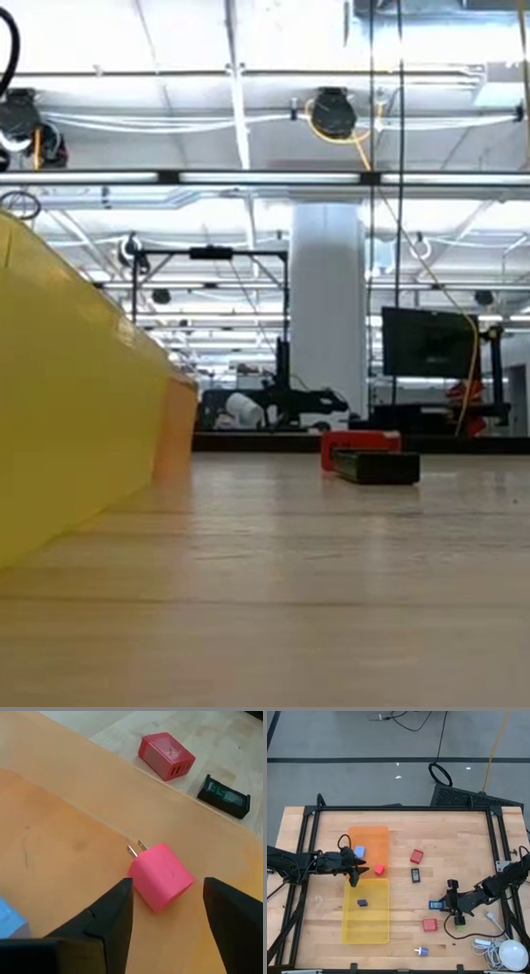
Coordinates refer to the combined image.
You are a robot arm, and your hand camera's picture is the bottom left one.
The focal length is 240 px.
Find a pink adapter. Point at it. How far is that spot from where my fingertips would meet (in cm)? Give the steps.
Where the fingertips would meet: pixel (167, 886), depth ~ 11.0 cm
Pink adapter: pixel (159, 876), depth ~ 16.9 cm
Ahead = object depth - fingertip depth = 16.9 - 11.0 = 5.9 cm
Right of the fingertips ~ 0.0 cm
Down from the fingertips ~ 0.4 cm
Distance = sqrt(ahead**2 + right**2 + down**2) = sqrt(5.9**2 + 0.0**2 + 0.4**2) = 5.9 cm
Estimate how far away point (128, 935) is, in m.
0.091
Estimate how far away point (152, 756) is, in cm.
29.0
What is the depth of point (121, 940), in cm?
7.8
